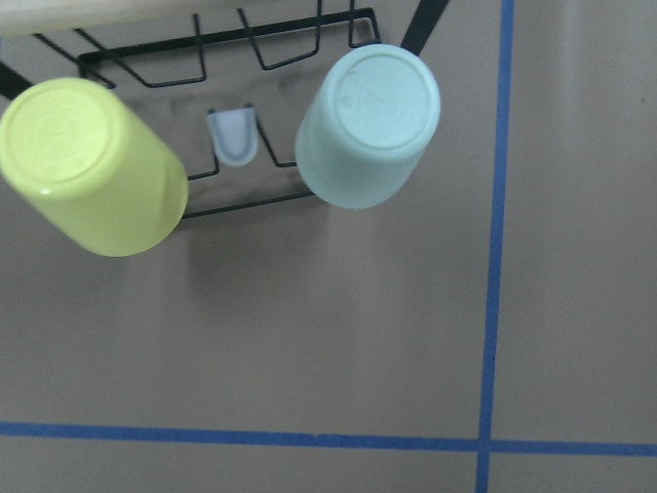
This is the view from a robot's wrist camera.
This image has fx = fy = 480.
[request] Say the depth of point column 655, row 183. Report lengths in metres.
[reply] ~0.367 m
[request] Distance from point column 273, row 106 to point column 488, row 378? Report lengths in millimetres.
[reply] ~261 mm
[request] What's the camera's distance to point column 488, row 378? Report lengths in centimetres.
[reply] ~36.3 cm
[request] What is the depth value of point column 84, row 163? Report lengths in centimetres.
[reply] ~19.7 cm
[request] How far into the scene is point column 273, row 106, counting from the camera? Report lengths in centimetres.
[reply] ~35.4 cm
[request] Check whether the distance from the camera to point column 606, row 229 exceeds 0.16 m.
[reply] yep
